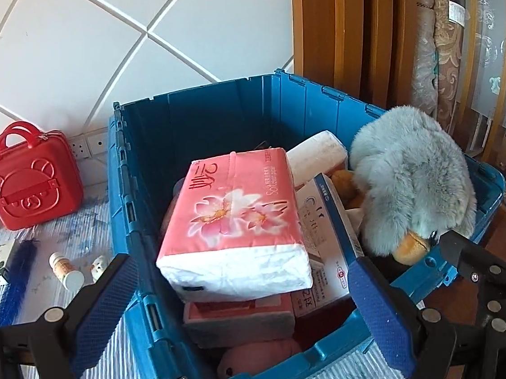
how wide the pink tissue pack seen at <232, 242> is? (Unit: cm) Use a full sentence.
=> The pink tissue pack seen at <232, 242> measures 8.4 cm across.
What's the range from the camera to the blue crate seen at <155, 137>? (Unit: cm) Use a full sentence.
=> The camera sees the blue crate seen at <155, 137> at a depth of 59.2 cm.
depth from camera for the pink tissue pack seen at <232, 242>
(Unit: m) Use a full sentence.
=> The camera sees the pink tissue pack seen at <232, 242> at a depth of 0.149 m.
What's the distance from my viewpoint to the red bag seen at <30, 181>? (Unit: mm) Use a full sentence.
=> The distance from the camera to the red bag seen at <30, 181> is 583 mm.
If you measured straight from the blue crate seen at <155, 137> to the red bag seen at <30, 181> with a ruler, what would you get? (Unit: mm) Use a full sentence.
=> Between the blue crate seen at <155, 137> and the red bag seen at <30, 181>, the distance is 385 mm.
